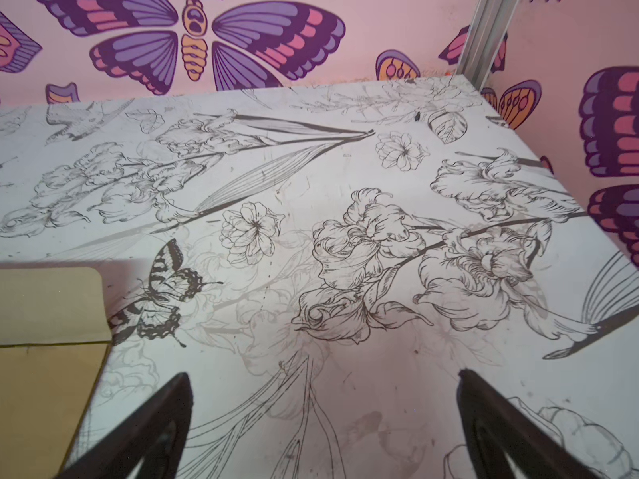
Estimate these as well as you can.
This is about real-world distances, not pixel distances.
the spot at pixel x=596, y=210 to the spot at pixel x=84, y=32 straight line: 621 mm.
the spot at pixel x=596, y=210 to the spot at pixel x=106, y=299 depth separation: 66 mm.
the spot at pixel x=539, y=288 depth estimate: 194 mm.
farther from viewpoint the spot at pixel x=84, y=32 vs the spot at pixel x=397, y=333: The spot at pixel x=84, y=32.
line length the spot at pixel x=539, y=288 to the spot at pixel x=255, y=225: 225 mm.
